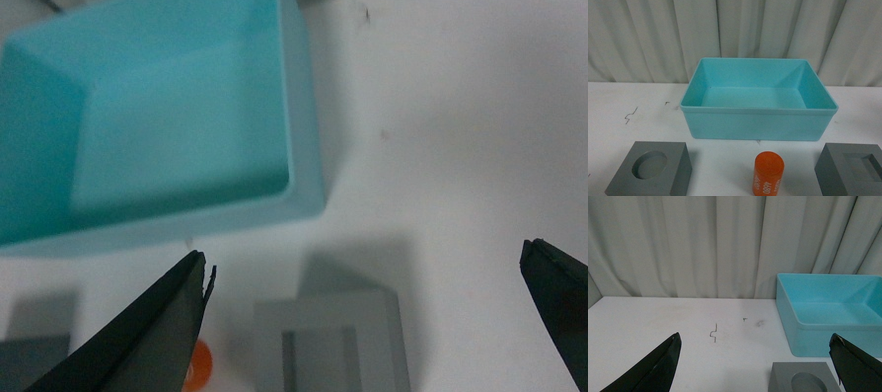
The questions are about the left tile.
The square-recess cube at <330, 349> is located 18.6 centimetres from the end effector's fingertips.
